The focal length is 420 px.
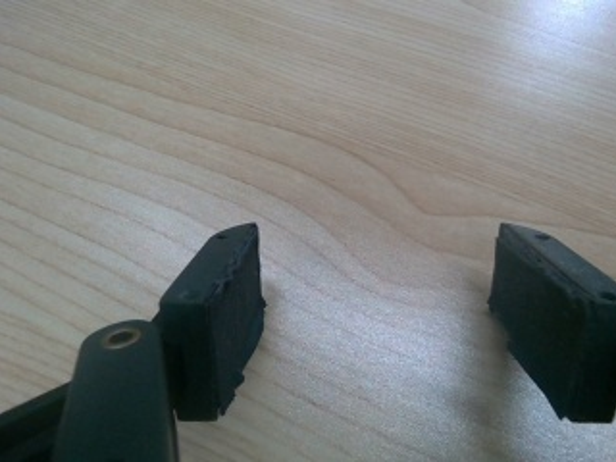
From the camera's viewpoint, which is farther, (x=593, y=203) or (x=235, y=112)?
(x=235, y=112)

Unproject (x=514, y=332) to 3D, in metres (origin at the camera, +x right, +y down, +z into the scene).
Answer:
(0.043, 0.021, 0.083)

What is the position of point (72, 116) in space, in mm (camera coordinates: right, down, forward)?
(-80, -39, 149)

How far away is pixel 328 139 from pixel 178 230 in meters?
0.06

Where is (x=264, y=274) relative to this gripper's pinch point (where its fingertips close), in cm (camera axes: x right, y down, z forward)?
(-2.9, 0.5, 0.3)

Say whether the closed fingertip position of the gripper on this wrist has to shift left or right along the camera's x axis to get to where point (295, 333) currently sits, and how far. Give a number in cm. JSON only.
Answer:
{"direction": "left", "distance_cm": 2.1}

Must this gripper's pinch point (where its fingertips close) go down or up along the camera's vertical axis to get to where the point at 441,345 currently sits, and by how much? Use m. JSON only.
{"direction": "down", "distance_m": 0.022}

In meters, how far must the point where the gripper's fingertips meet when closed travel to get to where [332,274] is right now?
0.01

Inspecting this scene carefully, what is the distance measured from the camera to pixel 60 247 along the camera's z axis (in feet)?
0.40

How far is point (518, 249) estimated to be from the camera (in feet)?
0.26

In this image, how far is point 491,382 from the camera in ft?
0.32

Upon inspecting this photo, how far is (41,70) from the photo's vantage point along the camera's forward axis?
0.535ft

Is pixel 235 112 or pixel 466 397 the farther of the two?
pixel 235 112

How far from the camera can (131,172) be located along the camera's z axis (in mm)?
135

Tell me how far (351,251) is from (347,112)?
0.05 meters

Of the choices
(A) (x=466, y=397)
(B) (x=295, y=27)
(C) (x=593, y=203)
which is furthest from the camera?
(B) (x=295, y=27)

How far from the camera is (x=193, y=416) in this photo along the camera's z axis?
0.06m

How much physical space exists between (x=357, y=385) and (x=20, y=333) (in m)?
0.09

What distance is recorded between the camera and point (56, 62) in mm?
165

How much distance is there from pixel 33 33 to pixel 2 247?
0.10m

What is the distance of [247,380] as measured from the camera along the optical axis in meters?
0.10

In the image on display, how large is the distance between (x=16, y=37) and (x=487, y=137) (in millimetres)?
185

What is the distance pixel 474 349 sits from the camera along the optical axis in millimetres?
100

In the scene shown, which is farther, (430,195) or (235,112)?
(235,112)

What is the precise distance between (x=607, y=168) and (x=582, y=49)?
5.9 cm

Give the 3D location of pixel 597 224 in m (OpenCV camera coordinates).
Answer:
(0.084, -0.002, 0.115)

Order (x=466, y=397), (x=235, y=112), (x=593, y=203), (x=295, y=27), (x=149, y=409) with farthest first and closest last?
(x=295, y=27)
(x=235, y=112)
(x=593, y=203)
(x=466, y=397)
(x=149, y=409)
